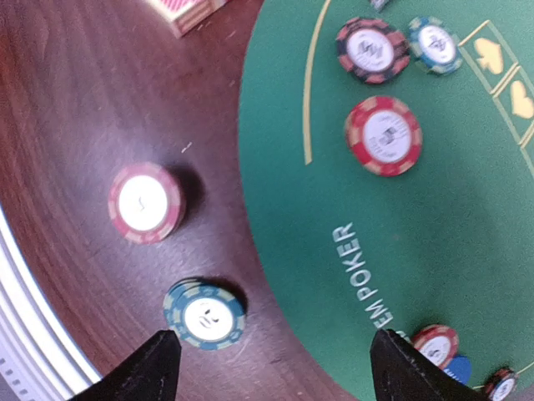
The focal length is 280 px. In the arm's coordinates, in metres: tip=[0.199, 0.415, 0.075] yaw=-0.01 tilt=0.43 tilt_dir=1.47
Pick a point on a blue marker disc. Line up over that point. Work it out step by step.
Blue marker disc: pixel (459, 369)
Where the gripper would land: (271, 298)
Error right in the image ≈ 0.141 m
Error up in the image ≈ -0.077 m
Image right, in the arm's axes = (cos(yaw), sin(yaw)) = (cos(-0.01), sin(-0.01)) = (1.000, -0.010)
Image up, in the arm's axes = (-sin(yaw), cos(yaw)) = (0.010, 1.000)
Move = error right · image right + error up · image up = 0.141 · (1.000, -0.010) + (-0.077) · (0.010, 1.000) = (0.140, -0.078) m
Goal = tip + move = (0.199, 0.415) + (0.140, -0.078) = (0.339, 0.337) m
Distance to move = √(0.140² + (-0.078)²) = 0.160 m
Lined up already (within 0.02 m)? 0.160 ≥ 0.02, so no
